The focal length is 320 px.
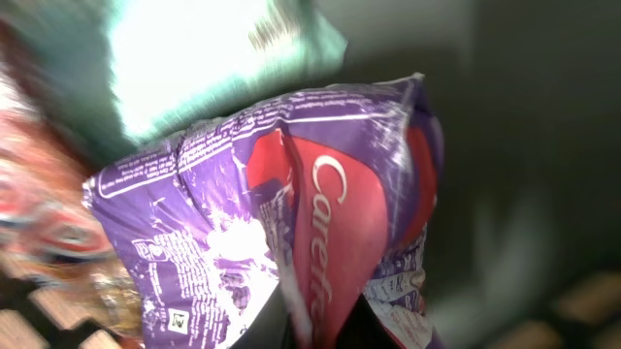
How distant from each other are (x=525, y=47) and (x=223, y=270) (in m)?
0.162

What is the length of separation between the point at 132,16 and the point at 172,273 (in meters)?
0.101

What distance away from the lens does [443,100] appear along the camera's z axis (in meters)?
0.148

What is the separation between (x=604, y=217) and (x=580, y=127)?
43 millimetres

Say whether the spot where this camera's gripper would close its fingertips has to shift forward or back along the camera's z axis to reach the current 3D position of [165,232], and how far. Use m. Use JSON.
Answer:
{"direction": "forward", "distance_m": 0.021}

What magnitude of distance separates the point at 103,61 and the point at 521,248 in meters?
0.203

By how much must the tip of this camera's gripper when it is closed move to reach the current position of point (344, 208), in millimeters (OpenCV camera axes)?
(8, -26, -21)

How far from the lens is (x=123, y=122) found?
135 millimetres

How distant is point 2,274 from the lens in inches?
6.12

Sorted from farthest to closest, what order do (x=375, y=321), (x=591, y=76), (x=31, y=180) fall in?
(x=591, y=76) > (x=31, y=180) > (x=375, y=321)

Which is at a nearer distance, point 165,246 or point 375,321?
point 375,321

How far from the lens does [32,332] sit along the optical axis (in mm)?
151

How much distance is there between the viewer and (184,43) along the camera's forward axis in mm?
125

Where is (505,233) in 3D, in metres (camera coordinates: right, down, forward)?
(0.093, 0.028, 0.151)

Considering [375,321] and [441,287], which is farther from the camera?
[441,287]

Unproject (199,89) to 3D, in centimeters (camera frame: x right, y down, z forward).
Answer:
(-4.8, -3.6, 13.2)

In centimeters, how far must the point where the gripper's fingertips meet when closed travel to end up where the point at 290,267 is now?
2.4

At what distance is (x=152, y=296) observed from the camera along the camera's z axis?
12.8cm

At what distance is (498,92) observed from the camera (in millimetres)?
145

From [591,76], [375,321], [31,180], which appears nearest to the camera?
[375,321]

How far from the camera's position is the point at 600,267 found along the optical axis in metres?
0.145

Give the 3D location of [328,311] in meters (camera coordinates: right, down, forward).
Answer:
(0.003, 0.030, 0.069)

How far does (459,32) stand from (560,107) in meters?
0.057

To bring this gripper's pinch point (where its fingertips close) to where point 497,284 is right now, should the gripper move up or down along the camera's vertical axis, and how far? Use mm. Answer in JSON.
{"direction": "down", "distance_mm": 20}

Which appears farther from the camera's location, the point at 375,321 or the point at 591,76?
the point at 591,76

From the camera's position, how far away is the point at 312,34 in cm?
14.0

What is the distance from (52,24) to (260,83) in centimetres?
8.1
